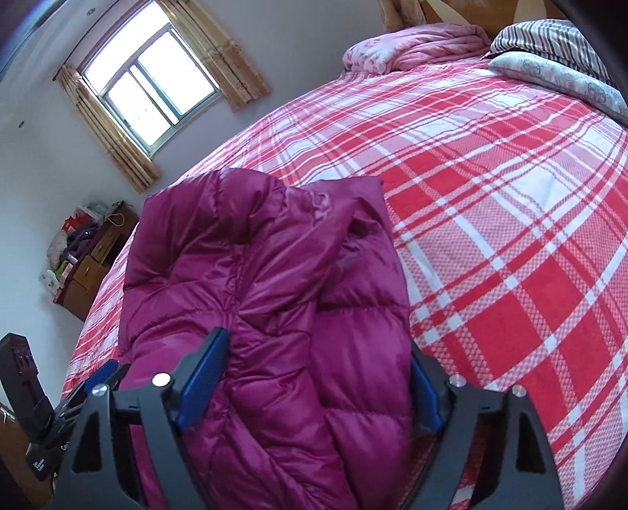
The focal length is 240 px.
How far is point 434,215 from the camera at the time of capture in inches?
6.07

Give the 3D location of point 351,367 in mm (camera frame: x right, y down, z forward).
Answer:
(19, 41, 93)

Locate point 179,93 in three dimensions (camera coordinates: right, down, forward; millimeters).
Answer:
(-1165, -1607, 1537)

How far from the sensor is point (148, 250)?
0.482 ft

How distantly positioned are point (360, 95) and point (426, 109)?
0.29 meters

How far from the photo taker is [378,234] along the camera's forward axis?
0.13m

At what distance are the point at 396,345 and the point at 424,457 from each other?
2.24 inches

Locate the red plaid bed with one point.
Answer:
(510, 235)

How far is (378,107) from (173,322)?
0.46 metres

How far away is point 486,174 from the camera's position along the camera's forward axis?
0.15 meters

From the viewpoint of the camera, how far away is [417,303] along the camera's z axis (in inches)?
4.86

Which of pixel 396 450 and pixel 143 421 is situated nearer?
pixel 143 421

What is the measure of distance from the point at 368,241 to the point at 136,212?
2848mm

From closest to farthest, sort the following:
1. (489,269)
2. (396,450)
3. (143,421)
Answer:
(143,421) < (396,450) < (489,269)

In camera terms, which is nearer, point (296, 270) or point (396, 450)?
point (396, 450)

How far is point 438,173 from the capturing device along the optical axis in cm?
17.9

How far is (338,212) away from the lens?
0.404 feet

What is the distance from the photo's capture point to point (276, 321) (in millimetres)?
107
